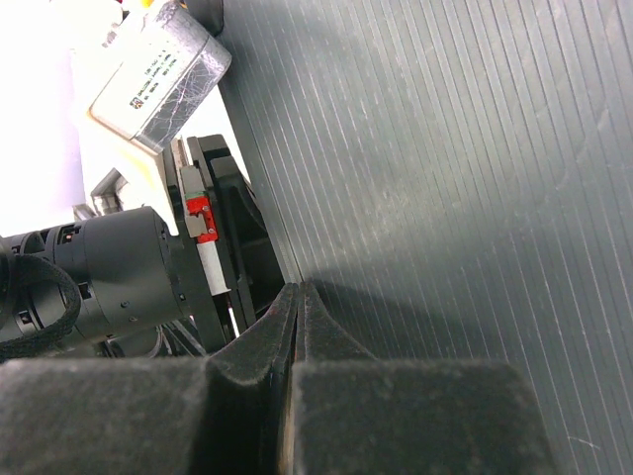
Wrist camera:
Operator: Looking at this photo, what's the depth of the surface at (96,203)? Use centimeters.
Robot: 49.6 cm
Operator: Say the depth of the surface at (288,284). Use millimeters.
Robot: 139 mm
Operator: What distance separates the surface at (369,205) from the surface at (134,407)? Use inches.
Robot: 4.0 in
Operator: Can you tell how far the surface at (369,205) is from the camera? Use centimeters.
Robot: 12.5 cm
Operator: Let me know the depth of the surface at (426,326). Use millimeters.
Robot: 119 mm
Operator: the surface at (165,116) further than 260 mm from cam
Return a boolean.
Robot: false
